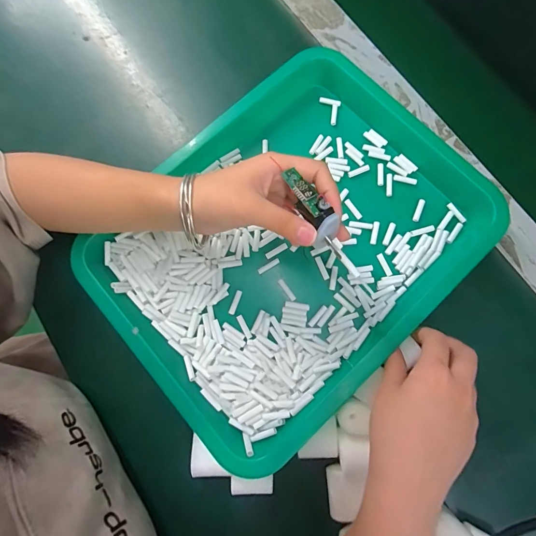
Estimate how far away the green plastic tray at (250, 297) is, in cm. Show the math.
Opposite edges: (156, 385), (437, 135)
Actual span ≈ 34.9 cm
Span in the image = sqrt((437 - 156)^2 + (385 - 135)^2) = 376 px
Focal length ≈ 330 px
Depth = focal length * actual span / span in the image = 330 * 34.9 / 376 = 30.6 cm
